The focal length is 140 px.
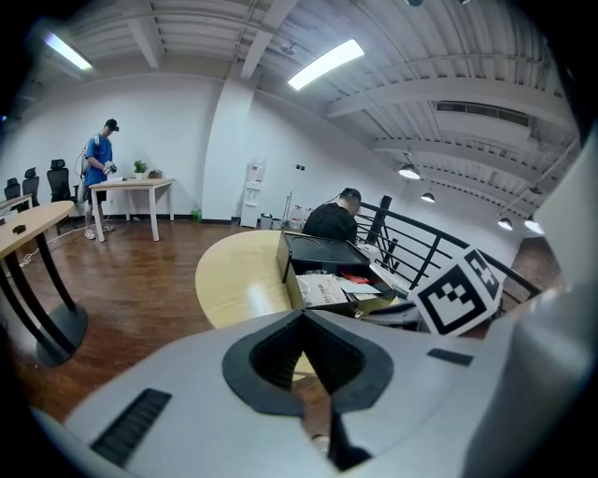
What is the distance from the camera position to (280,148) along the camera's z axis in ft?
8.309

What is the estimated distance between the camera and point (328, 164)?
316.8 centimetres

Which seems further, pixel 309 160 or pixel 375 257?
pixel 309 160

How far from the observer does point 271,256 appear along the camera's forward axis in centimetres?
44.0

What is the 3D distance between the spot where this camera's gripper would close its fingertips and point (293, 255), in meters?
0.214

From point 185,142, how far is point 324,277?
9.813 feet

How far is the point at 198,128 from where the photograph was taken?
168.0cm

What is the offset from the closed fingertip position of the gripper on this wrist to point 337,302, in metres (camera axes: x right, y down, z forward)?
(0.060, 0.064, 0.145)

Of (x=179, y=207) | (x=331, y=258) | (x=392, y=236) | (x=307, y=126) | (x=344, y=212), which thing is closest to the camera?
(x=331, y=258)

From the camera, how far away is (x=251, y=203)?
2.437 m

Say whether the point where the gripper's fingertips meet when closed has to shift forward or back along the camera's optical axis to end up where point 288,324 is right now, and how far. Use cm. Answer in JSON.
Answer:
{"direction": "back", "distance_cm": 2.1}

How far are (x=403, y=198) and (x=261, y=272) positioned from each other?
23.286 feet

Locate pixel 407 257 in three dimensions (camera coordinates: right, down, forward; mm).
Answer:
(3535, 541, 4076)

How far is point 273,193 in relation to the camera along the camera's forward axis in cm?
285.8

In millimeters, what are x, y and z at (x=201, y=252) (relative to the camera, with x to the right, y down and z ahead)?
(-1218, 139, 1497)

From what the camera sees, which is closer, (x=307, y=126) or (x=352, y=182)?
(x=307, y=126)

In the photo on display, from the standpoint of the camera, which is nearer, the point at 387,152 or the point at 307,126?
the point at 307,126

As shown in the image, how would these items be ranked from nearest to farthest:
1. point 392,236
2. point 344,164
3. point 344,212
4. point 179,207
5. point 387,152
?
1. point 344,212
2. point 179,207
3. point 344,164
4. point 387,152
5. point 392,236

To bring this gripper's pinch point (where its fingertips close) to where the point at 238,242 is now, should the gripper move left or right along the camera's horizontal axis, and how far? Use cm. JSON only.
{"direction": "left", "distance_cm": 23.1}

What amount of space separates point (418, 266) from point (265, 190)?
4985 millimetres

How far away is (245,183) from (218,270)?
263.7 centimetres

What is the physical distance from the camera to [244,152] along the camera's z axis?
2248mm

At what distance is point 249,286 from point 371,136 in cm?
473.4

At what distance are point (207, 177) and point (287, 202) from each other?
5.478ft

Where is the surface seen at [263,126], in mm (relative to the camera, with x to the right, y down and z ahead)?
(-734, -2158, 2175)

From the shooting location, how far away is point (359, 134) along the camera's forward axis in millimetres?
3083

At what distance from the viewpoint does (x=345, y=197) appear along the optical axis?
48.47 inches
